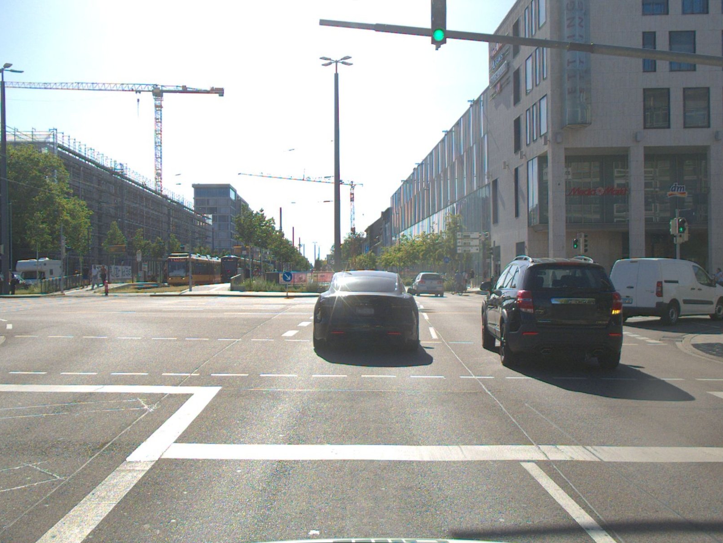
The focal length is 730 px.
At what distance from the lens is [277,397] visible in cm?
872

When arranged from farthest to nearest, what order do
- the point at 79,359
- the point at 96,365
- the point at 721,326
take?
the point at 721,326, the point at 79,359, the point at 96,365

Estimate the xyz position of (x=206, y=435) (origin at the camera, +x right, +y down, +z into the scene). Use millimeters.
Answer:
(-1465, 1471, 6865)

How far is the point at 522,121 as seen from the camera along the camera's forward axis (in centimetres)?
5453

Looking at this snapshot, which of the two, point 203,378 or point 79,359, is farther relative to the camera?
point 79,359

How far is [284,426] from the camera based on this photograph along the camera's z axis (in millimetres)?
7204

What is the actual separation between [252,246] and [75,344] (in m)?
40.4

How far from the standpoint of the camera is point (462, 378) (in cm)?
1032

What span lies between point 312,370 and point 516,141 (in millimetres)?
49060

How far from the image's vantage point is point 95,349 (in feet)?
43.5

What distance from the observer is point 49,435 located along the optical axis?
668 centimetres

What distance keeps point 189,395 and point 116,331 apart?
874cm

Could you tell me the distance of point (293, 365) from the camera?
11454mm

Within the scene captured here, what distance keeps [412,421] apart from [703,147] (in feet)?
157

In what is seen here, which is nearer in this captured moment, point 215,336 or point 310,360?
point 310,360

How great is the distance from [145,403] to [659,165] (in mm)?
49207

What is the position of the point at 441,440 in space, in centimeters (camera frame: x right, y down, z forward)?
(72, 144, 657)

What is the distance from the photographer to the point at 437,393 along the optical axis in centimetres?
912

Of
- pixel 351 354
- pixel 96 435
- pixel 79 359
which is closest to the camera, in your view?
pixel 96 435

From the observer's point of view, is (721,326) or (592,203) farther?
(592,203)

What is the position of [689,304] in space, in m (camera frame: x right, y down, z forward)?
(9.33, 0.90, 20.90)

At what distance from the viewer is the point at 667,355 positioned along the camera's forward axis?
44.1ft

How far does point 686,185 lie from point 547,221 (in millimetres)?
9858
